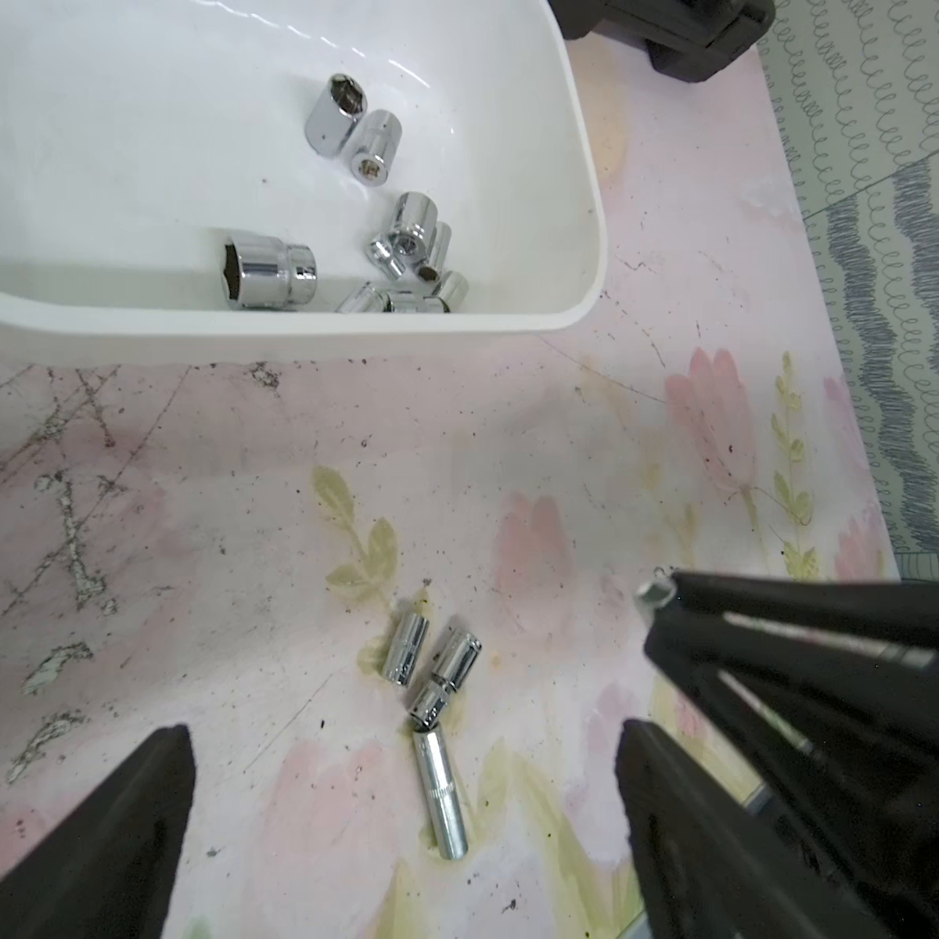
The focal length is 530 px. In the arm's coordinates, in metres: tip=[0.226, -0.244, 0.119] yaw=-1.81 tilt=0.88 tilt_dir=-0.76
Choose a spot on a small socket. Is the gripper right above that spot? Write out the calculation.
Small socket: at (375, 148)
Where the gripper would land: (249, 688)
Error right in the image ≈ 0.034 m
Error up in the image ≈ 0.210 m
Image right, in the arm's axes = (cos(yaw), sin(yaw)) = (cos(-1.81), sin(-1.81)) = (-0.237, -0.972)
Image up, in the arm's axes = (-sin(yaw), cos(yaw)) = (0.972, -0.237)
Move = error right * image right + error up * image up = 0.034 * (-0.237, -0.972) + 0.210 * (0.972, -0.237) = (0.196, -0.083) m
New position = tip + move = (0.226, -0.244) + (0.196, -0.083) = (0.422, -0.327) m
Length of the move = sqrt(0.196^2 + (-0.083)^2) = 0.213 m
Lined up (within 0.02 m)? 0.213 >= 0.02, so no
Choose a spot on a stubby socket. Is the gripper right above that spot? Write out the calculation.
Stubby socket: at (339, 109)
Where the gripper would land: (249, 688)
Error right in the image ≈ 0.012 m
Error up in the image ≈ 0.209 m
Image right, in the arm's axes = (cos(yaw), sin(yaw)) = (cos(-1.81), sin(-1.81)) = (-0.237, -0.972)
Image up, in the arm's axes = (-sin(yaw), cos(yaw)) = (0.972, -0.237)
Move = error right * image right + error up * image up = 0.012 * (-0.237, -0.972) + 0.209 * (0.972, -0.237) = (0.200, -0.061) m
New position = tip + move = (0.226, -0.244) + (0.200, -0.061) = (0.426, -0.305) m
Length of the move = sqrt(0.200^2 + (-0.061)^2) = 0.209 m
Lined up (within 0.02 m)? 0.209 >= 0.02, so no
